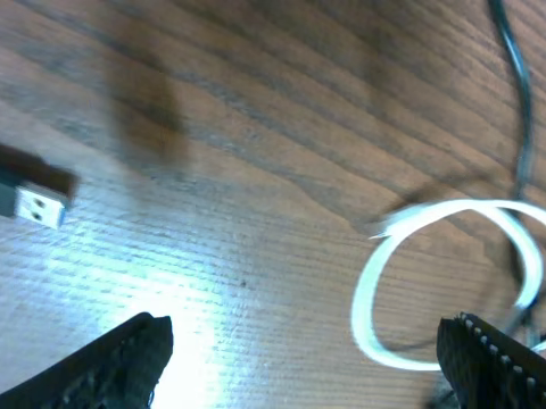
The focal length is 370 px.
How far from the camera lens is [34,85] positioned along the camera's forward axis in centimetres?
12.0

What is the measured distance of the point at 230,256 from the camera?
152 mm

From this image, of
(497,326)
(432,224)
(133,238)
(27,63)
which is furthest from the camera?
(497,326)

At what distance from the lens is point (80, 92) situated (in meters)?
0.123

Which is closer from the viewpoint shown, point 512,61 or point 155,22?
point 155,22

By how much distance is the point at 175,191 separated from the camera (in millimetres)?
140

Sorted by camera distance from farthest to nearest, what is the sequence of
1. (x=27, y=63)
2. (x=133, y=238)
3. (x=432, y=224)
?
(x=432, y=224) > (x=133, y=238) > (x=27, y=63)

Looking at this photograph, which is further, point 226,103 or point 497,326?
point 497,326

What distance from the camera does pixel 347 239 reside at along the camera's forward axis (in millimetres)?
163

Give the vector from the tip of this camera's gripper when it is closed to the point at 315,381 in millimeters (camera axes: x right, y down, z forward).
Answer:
(14, 55, 90)

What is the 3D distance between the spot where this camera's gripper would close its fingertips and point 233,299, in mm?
69

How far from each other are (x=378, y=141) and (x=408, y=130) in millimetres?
15

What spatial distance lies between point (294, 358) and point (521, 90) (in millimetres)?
165

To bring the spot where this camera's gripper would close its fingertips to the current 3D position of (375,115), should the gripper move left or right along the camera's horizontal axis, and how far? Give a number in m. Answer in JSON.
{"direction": "right", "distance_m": 0.034}

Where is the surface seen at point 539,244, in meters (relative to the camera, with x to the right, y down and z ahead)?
(0.150, 0.023, 0.193)

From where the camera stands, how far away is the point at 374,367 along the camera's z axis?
191 millimetres

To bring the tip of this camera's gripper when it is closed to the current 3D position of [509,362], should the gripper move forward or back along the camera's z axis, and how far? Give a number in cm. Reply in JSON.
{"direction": "back", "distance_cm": 2.7}

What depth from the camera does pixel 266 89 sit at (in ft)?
0.444

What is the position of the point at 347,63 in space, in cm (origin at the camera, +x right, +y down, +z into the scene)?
(2.9, -5.4, 13.9)

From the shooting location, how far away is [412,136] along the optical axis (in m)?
0.155

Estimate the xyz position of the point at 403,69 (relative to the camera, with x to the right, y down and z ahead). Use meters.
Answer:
(0.053, -0.054, 0.144)

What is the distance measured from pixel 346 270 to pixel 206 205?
0.071 m

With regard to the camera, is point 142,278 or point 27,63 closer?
point 27,63

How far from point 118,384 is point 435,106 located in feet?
0.486

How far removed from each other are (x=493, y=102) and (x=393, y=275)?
3.64 inches

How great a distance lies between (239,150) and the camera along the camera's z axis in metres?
0.140

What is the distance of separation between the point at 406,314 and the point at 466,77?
0.385 ft
